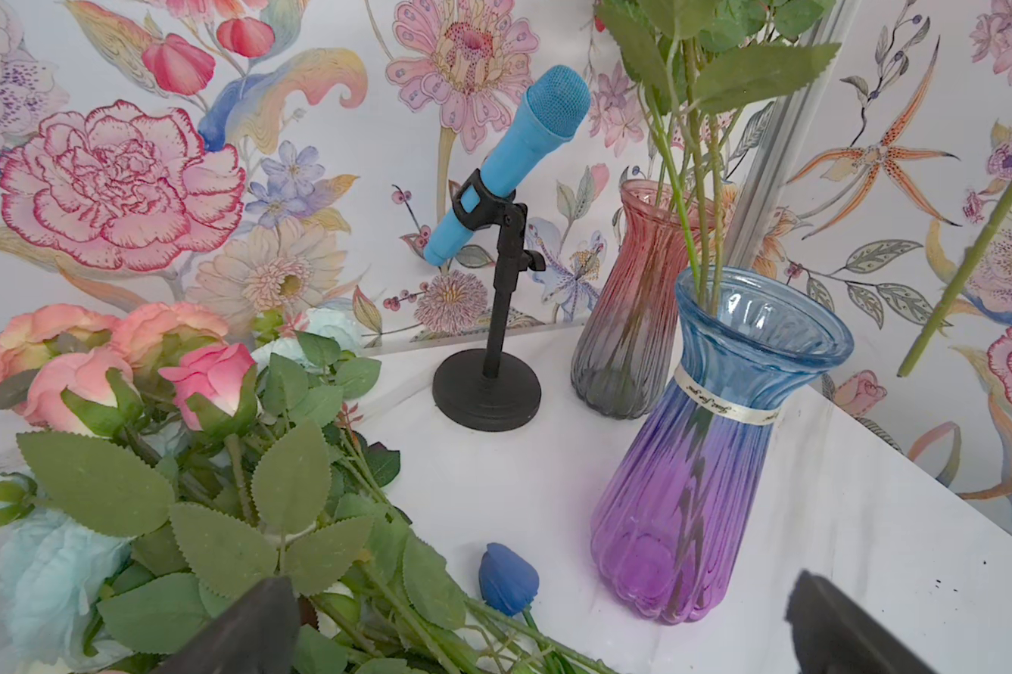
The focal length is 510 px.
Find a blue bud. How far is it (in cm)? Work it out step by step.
Location: (509, 579)
Edges: (480, 565), (532, 599)
Span in pixels = sqrt((532 - 480)^2 + (599 - 565)^2) = 62 px
Physical span ≈ 3.9 cm
Depth = focal length * physical span / span in pixels = 510 * 3.9 / 62 = 32.1 cm
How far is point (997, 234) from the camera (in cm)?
55.8
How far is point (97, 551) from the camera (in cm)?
23.2
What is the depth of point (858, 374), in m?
0.698
